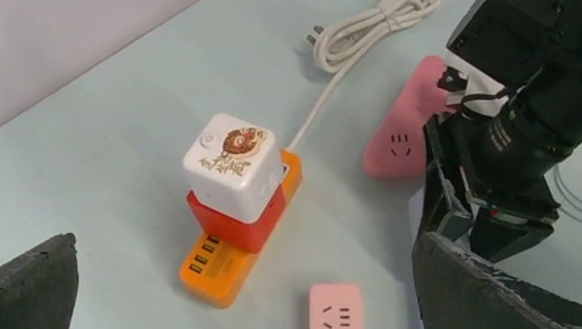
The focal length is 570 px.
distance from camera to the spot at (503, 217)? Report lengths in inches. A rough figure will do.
17 in
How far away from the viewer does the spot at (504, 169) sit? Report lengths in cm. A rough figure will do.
42 cm
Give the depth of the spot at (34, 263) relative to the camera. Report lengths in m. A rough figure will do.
0.12 m
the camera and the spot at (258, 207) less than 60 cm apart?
yes
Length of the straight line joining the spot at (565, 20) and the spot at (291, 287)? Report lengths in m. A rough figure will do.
0.30 m
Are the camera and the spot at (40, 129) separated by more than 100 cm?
no
